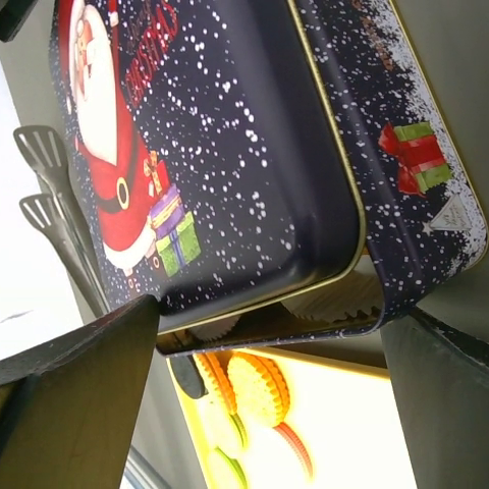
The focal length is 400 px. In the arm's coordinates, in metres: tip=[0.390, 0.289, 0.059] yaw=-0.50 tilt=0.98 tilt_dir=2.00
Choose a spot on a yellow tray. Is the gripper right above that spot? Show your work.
Yellow tray: pixel (342, 415)
Going straight down, the gripper lands at: (268, 302)
Offset right in the picture: about 0.009 m
Offset up in the picture: about -0.071 m
Picture right, in the arm's axes = (cos(yaw), sin(yaw)) = (cos(-0.50), sin(-0.50)) = (0.878, -0.479)
Picture up, in the arm's axes = (-sin(yaw), cos(yaw)) = (0.479, 0.878)
Move = offset right * picture right + offset up * picture up = 0.009 * (0.878, -0.479) + (-0.071) * (0.479, 0.878) = (-0.026, -0.067) m
Goal = tip + move = (0.390, 0.289) + (-0.026, -0.067) = (0.364, 0.222) m
Length of the move = sqrt((-0.026)^2 + (-0.067)^2) = 0.072 m
Lined up (within 0.02 m)? 0.072 >= 0.02, so no
